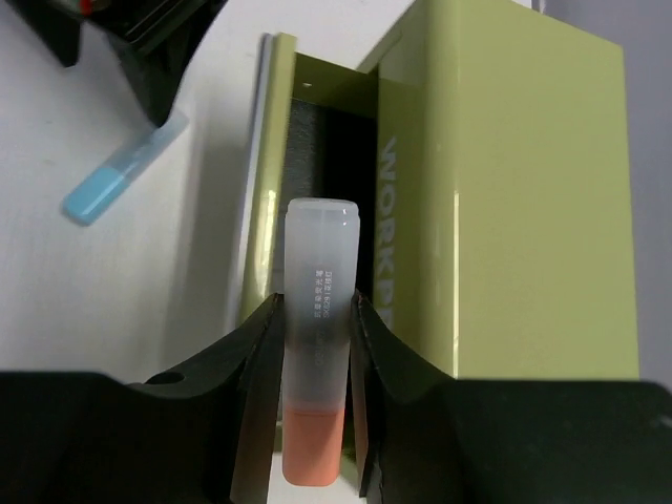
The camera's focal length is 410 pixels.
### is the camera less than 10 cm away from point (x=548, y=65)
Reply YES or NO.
NO

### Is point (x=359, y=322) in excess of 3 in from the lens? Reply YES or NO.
YES

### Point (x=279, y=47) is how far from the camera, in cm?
around 23.5 cm

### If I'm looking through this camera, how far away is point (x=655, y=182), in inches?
around 15.9 in

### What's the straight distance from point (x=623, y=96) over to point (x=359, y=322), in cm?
around 24.3 cm

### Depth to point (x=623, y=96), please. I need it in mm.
around 246 mm

